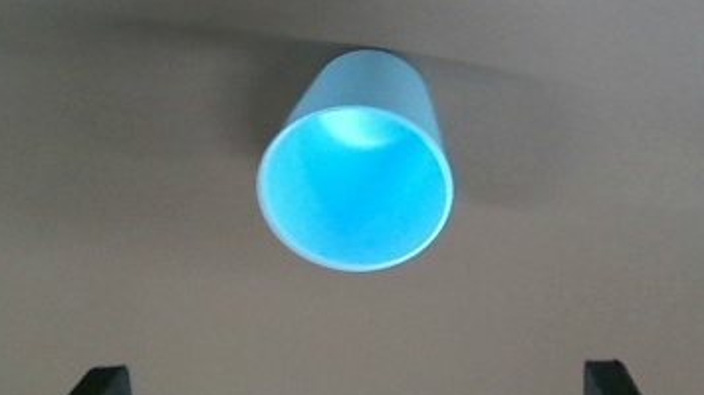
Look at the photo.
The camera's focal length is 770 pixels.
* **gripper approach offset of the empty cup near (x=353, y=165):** 0.215 meters
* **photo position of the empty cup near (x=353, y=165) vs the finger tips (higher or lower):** higher
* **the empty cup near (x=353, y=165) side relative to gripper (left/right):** left
